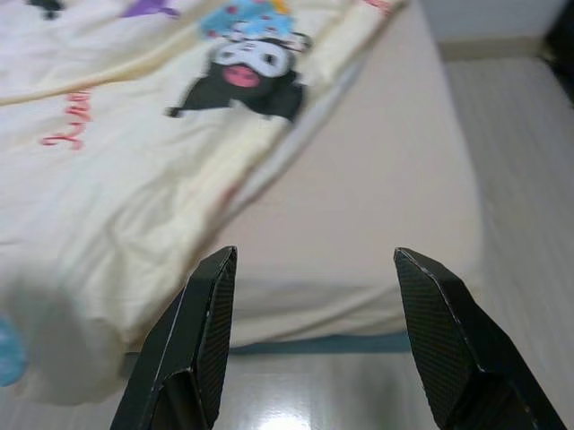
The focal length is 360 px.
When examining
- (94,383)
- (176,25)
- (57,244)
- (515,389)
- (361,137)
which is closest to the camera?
(515,389)

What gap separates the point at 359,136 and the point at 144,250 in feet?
0.93

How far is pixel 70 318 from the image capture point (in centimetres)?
33.6

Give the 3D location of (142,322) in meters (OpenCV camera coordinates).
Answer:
(-0.142, 0.103, 0.356)

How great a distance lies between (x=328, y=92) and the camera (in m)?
0.49

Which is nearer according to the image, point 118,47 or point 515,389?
point 515,389

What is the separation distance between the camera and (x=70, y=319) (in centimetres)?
33.6

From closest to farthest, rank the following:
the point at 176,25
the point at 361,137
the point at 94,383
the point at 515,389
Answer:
the point at 515,389 < the point at 94,383 < the point at 361,137 < the point at 176,25

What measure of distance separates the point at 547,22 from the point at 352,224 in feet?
3.30

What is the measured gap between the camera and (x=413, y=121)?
475 millimetres

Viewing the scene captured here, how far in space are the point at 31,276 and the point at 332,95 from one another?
1.294 feet

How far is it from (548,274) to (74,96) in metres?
0.93

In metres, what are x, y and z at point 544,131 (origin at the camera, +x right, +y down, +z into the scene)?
(0.655, -0.219, 0.953)

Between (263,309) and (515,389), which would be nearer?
(515,389)

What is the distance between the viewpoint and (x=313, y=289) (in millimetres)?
347

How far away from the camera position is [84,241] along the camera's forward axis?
0.34m

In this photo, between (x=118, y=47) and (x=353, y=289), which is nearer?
(x=353, y=289)

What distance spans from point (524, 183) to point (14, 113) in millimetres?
994

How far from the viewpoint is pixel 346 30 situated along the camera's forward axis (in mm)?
551

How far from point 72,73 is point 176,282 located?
0.33m

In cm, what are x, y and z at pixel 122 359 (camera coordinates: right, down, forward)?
(-17.2, 14.7, 38.0)

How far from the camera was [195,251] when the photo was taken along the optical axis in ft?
1.19

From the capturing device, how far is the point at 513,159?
3.008ft
